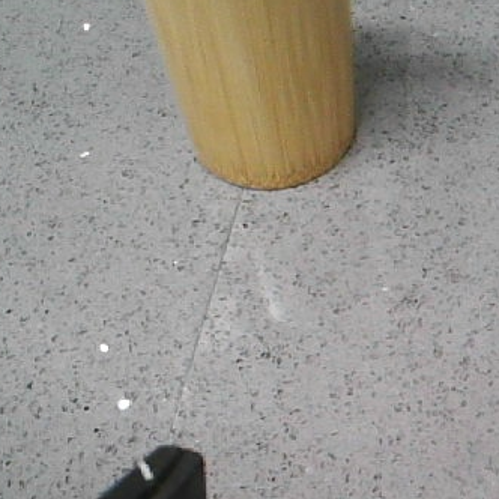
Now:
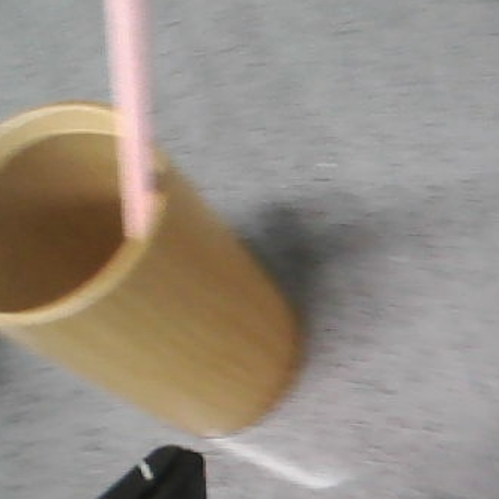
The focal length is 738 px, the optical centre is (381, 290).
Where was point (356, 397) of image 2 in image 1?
[403, 187]
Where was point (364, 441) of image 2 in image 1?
[403, 221]
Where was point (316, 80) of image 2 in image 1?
out of view
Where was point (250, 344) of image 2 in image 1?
[337, 89]
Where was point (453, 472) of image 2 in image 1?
[479, 260]
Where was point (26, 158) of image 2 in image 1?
out of view
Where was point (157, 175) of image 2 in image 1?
out of view
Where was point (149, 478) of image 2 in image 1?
on the gripper
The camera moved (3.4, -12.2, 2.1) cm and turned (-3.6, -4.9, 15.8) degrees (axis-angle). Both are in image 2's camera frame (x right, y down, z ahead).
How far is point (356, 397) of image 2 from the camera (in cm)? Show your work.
In image 1: (403, 187)
Lens distortion: small
Corrected for the turn = (403, 187) rotated by (3.6, 4.9, -15.8) degrees = (430, 128)
Parallax in y = 128 - 397 = -269 px
Pixels from centre = 128 - 290 = -162 px
Depth = (focal length · move down - pixels from centre · move ahead) / parallax = (738 · (-12.2) - (-162) · 2.1) / (-269) = (-9003.6 - (-340.2)) / (-269) = -8663.4 / (-269) = 32.2 cm
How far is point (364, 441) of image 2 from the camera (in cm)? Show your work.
In image 1: (403, 221)
Lens distortion: small
Corrected for the turn = (403, 221) rotated by (3.6, 4.9, -15.8) degrees = (440, 162)
Parallax in y = 162 - 441 = -279 px
Pixels from centre = 162 - 290 = -128 px
Depth = (focal length · move down - pixels from centre · move ahead) / parallax = (738 · (-12.2) - (-128) · 2.1) / (-279) = (-9003.6 - (-268.8)) / (-279) = -8734.8 / (-279) = 31.3 cm
